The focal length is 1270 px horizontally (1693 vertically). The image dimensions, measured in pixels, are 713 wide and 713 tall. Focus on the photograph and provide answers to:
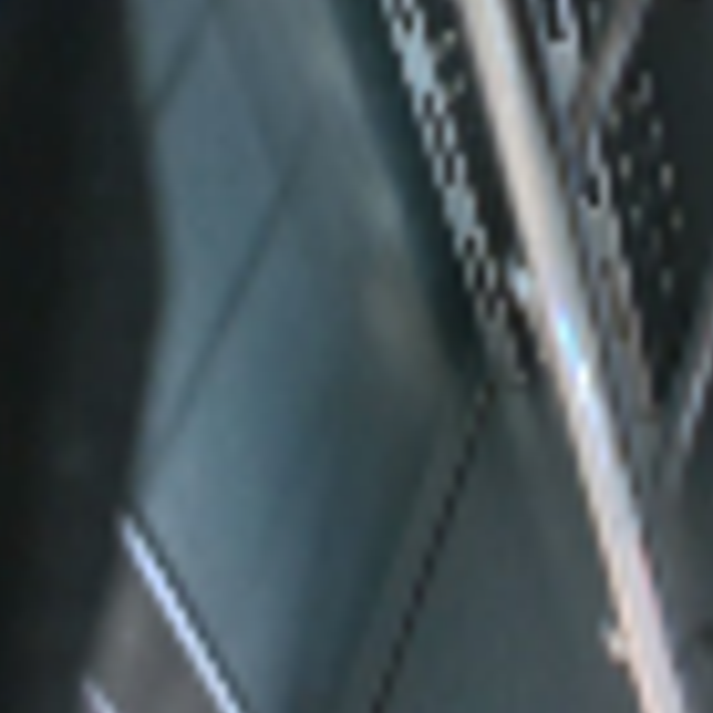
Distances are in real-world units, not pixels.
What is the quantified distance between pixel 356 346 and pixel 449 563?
0.03 m

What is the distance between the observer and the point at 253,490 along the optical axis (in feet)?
0.55

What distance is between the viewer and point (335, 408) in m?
0.18

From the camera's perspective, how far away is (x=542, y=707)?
184mm

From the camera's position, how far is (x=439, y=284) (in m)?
0.20

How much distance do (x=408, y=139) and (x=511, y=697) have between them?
0.06 meters

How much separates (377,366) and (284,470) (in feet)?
0.08

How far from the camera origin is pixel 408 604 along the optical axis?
0.642 feet

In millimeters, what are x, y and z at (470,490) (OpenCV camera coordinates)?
(18, 16, 203)

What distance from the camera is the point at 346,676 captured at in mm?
191

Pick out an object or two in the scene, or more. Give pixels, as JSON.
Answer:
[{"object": "handle", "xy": [552, 263]}]

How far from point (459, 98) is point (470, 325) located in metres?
0.03

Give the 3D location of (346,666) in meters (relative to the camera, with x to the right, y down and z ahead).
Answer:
(-0.001, 0.034, 0.190)

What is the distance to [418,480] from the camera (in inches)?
7.99

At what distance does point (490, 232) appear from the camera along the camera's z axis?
19.5 cm
